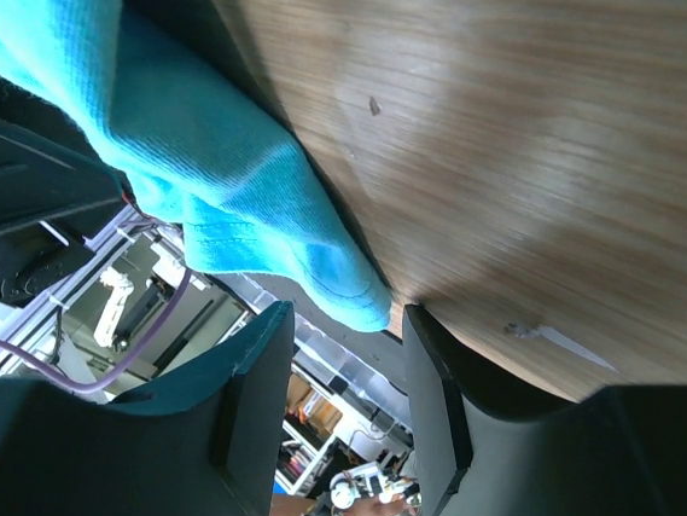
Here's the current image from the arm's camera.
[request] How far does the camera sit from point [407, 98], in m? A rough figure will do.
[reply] The depth is 0.06 meters.
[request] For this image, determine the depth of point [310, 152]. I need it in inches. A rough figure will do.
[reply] I'd estimate 4 inches.
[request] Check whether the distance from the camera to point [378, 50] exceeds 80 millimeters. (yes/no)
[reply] No.
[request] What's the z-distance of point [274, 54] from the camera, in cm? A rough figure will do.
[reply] Approximately 8 centimeters.
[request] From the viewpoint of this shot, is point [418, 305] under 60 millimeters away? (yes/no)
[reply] No.
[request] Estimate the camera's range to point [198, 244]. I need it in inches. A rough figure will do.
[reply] About 6 inches from the camera.
